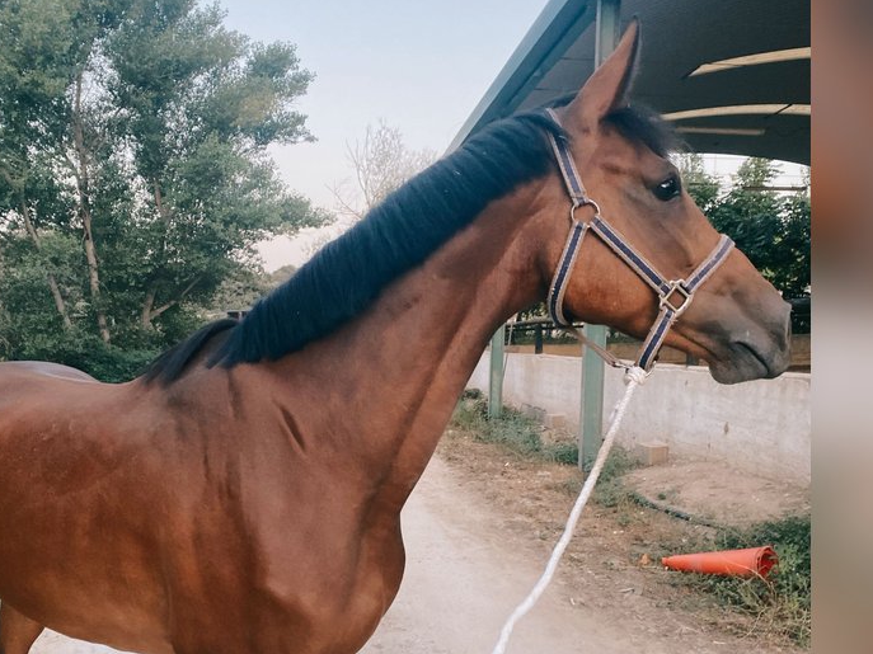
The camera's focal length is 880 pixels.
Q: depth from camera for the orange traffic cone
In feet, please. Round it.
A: About 11ft.
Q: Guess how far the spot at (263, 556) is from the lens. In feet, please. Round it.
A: About 5ft.
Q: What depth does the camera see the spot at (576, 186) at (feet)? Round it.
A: About 5ft.
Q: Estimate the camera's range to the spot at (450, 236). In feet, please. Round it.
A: About 5ft.
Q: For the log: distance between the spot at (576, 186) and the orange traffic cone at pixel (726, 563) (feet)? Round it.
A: About 7ft.
